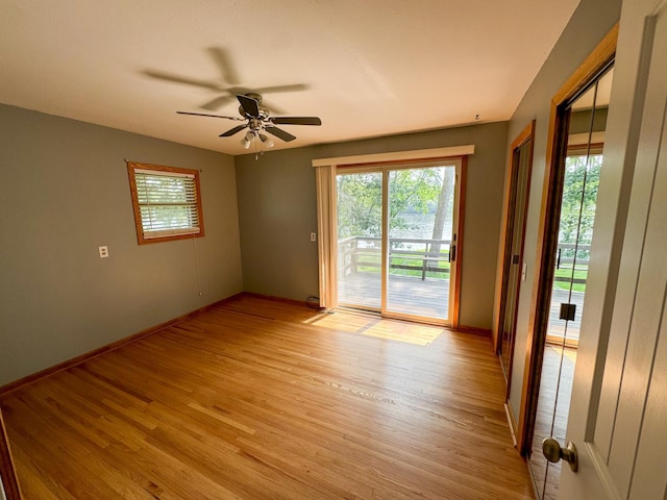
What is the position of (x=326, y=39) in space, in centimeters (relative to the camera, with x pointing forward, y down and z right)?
(144, -114, -4)

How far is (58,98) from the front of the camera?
2100mm

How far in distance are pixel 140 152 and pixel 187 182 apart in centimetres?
65

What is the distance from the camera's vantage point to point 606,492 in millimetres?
507

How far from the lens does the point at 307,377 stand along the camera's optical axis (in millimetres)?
2426

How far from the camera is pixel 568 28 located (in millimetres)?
1288

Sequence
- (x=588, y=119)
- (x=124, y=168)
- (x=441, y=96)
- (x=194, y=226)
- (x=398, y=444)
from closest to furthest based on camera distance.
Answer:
(x=588, y=119) < (x=398, y=444) < (x=441, y=96) < (x=124, y=168) < (x=194, y=226)

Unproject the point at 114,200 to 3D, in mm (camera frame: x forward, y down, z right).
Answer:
(2918, -543, -2405)

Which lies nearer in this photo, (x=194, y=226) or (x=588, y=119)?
(x=588, y=119)

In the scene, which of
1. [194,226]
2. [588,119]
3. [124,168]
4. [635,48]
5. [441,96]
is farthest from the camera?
[194,226]

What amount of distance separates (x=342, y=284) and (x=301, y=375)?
1797 mm

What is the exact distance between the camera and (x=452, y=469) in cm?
155

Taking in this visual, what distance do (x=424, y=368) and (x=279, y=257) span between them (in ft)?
8.90

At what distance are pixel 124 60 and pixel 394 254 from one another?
310cm

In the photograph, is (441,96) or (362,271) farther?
(362,271)

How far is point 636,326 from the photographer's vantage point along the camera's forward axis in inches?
18.3

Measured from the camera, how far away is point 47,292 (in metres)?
2.49

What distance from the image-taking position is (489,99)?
2234 mm

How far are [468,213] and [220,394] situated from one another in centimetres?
308

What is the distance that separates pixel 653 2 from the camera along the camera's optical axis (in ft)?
1.49

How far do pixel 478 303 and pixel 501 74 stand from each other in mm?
2329

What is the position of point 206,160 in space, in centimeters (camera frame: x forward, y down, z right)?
(392, -131, -187)

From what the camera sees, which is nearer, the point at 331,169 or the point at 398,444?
the point at 398,444
